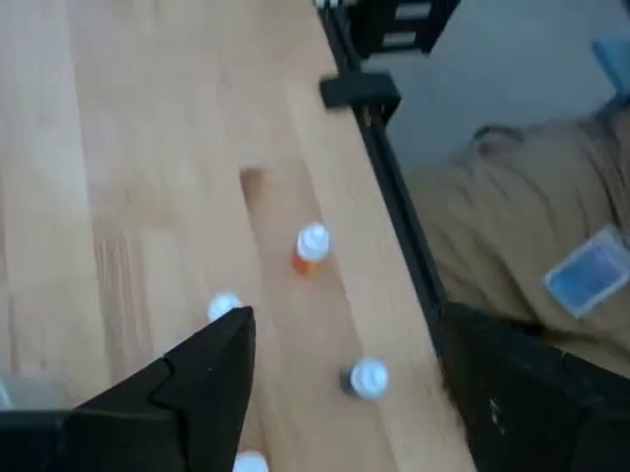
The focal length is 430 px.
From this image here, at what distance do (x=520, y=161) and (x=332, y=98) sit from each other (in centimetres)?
37.6

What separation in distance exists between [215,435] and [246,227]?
198 mm

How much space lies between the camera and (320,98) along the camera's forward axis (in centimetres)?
30.7

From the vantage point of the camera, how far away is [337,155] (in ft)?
0.963

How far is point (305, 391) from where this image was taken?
23.7cm

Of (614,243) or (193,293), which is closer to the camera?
(193,293)

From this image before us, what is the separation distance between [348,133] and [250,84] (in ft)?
0.256

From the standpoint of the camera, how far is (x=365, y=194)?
0.940ft

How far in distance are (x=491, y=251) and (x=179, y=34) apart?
449mm

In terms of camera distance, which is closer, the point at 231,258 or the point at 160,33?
the point at 231,258

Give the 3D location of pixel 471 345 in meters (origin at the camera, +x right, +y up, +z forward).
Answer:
(0.032, -0.023, 0.088)

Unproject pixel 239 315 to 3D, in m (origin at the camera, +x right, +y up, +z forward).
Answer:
(-0.017, -0.018, 0.097)

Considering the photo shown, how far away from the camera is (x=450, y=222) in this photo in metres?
0.564

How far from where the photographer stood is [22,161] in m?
0.255

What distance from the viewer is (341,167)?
291 millimetres

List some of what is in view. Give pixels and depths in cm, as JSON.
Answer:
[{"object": "black frame rail", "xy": [386, 172], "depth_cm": 30.0}]

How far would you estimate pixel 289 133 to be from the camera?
0.293 metres
